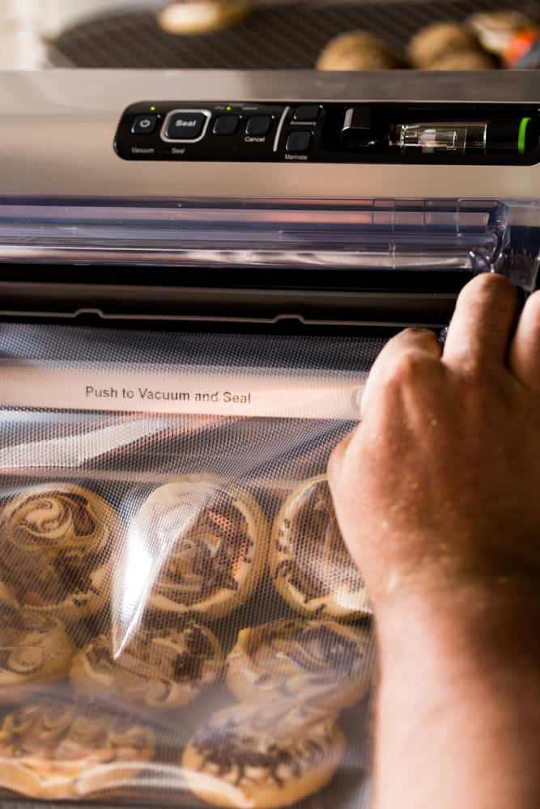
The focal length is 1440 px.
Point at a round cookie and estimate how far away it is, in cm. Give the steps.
Position in the image: (150, 667)
Edge pixels: (70, 675), (222, 658)
Apparent size = √((222 - 70)² + (675 - 658)²) = 153 px
Actual size ≈ 7.3 cm
Depth = focal length × actual size / apparent size = 1440 × 7.3 / 153 = 68.7 cm
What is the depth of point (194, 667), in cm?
68.7
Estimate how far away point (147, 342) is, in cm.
76.5
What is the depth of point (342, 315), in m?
0.747
